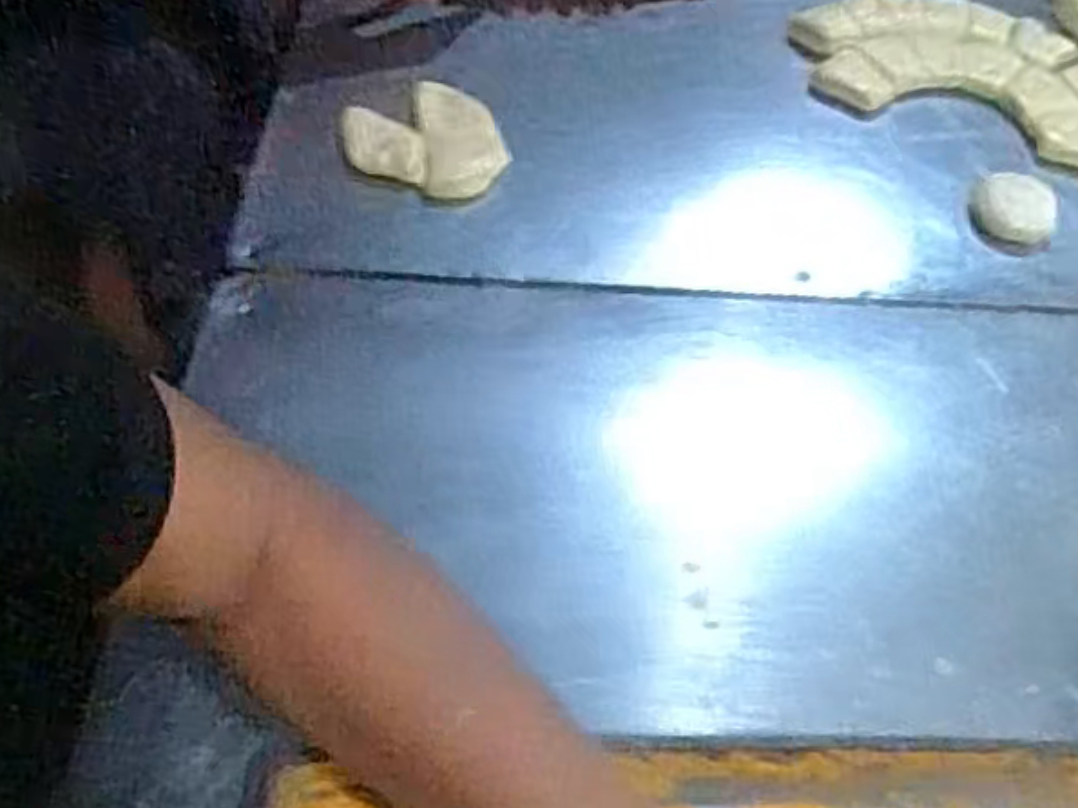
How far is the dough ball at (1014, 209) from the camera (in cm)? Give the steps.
Edge pixels: (968, 207), (1059, 207)
Physical span ≈ 6.8 cm
Apparent span = 1059 − 968 = 91 px
Focal length ≈ 1070 px
Distance = focal length × physical span ÷ apparent span = 1070 × 6.8 ÷ 91 = 80.0 cm
